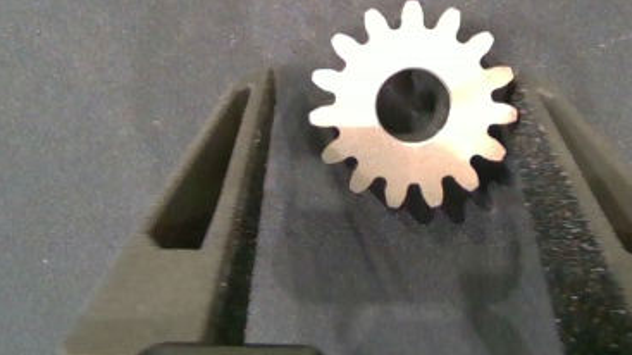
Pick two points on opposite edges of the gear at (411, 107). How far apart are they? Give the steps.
Physical span ≈ 3.6 cm
Opposite edges: (407, 2), (415, 183)
Apparent span = √((415 − 407)² + (183 − 2)²) = 181 px
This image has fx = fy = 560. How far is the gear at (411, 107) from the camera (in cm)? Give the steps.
Distance from the camera = focal length × physical span / apparent span = 560 × 3.6 / 181 = 11.1 cm
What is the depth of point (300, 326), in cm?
14.3
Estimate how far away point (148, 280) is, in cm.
7.1
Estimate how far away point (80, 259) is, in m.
0.142
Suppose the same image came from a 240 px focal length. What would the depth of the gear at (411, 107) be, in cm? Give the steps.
Distance from the camera = focal length × physical span / apparent span = 240 × 3.6 / 181 = 4.8 cm
